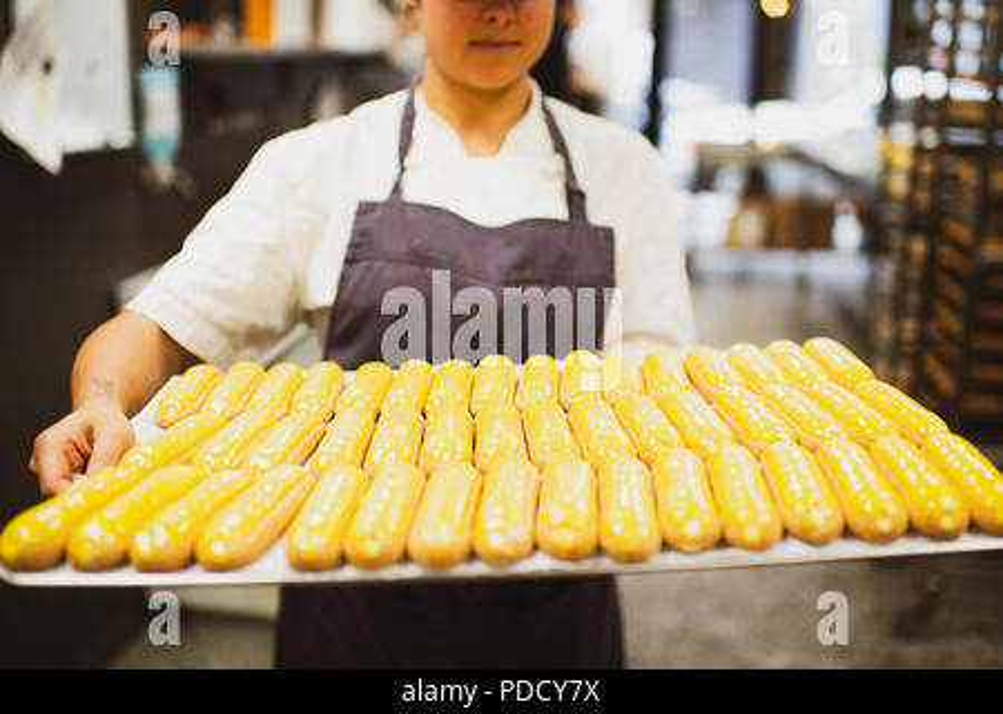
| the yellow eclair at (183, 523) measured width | 3 cm |
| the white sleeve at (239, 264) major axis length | 24 cm |
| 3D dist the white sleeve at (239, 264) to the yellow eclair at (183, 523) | 40 cm |
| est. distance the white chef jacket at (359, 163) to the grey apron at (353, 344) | 19 cm |
